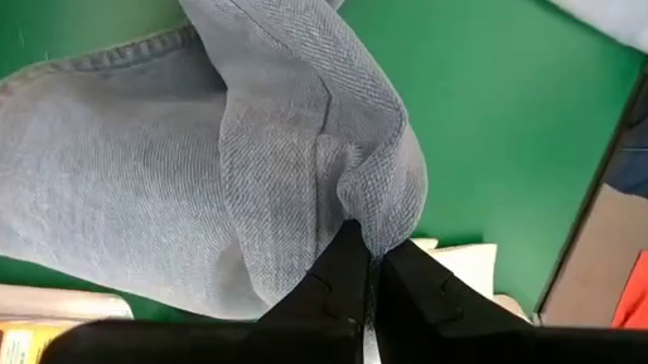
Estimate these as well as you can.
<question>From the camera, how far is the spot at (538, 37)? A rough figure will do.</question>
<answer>35 cm</answer>
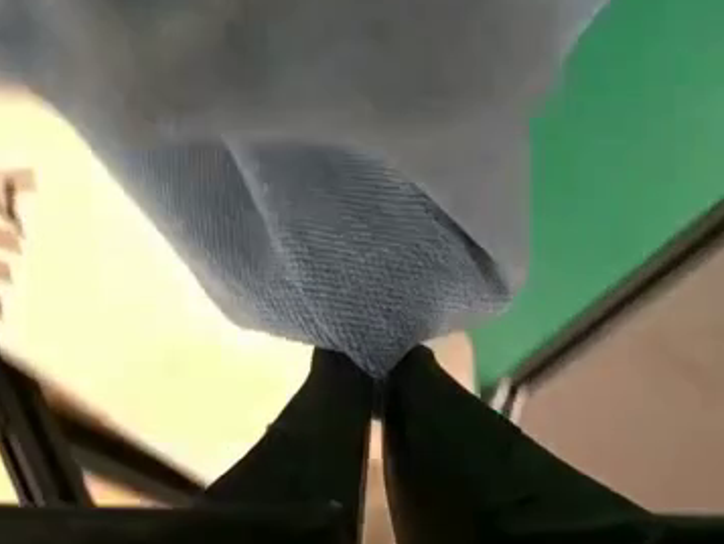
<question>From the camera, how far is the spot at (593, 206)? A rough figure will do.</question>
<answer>28 cm</answer>
